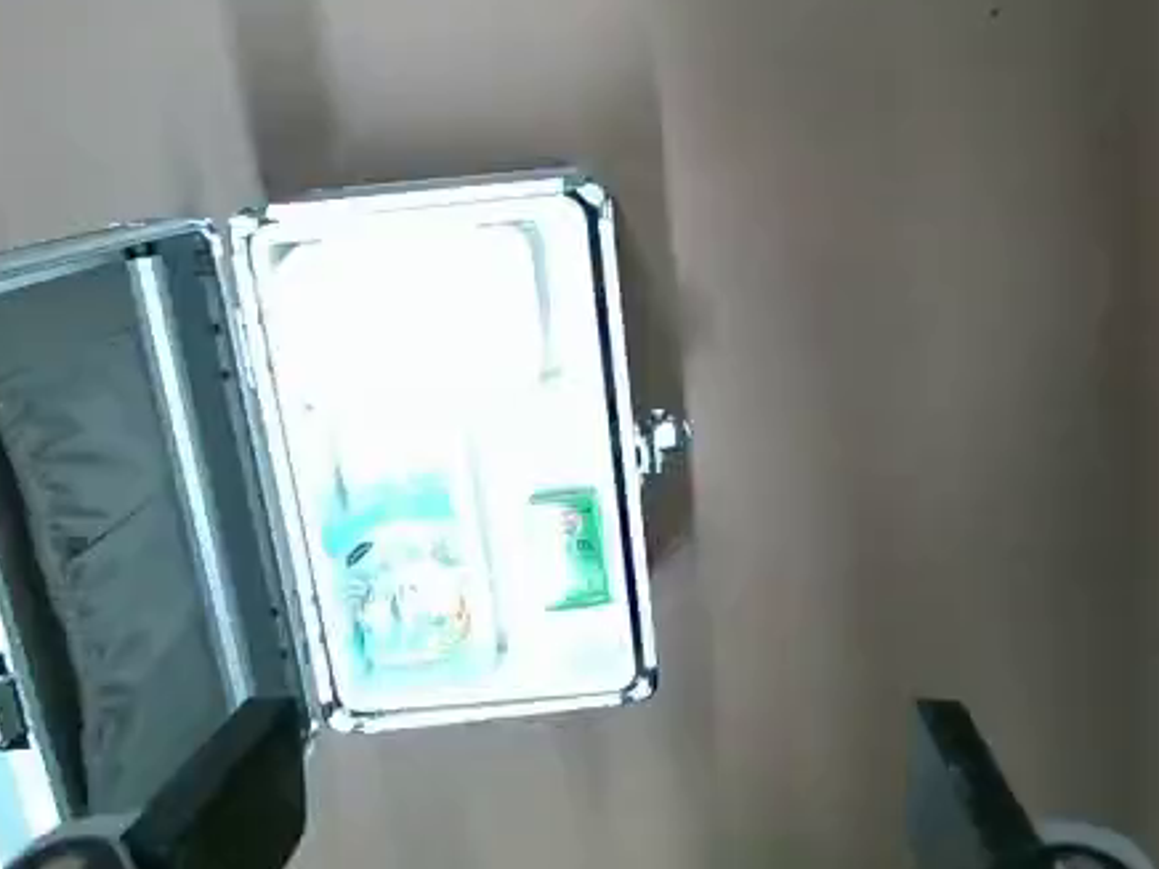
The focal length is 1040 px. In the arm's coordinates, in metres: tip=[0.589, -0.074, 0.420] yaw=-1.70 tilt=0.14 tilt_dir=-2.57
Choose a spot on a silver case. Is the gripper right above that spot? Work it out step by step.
Silver case: at (447, 447)
Where the gripper would land: (598, 336)
Error right in the picture ≈ -0.073 m
Error up in the picture ≈ -0.057 m
Picture right, in the arm's axes = (cos(yaw), sin(yaw)) = (cos(-1.70), sin(-1.70)) = (-0.129, -0.992)
Picture up, in the arm's axes = (-sin(yaw), cos(yaw)) = (0.992, -0.129)
Move = error right × picture right + error up × picture up = -0.073 × (-0.129, -0.992) + (-0.057) × (0.992, -0.129) = (-0.047, 0.080) m
Goal = tip + move = (0.589, -0.074) + (-0.047, 0.080) = (0.542, 0.006) m
Distance to move = √((-0.047)² + 0.080²) = 0.093 m
Lined up (within 0.02 m)? 0.093 ≥ 0.02, so no
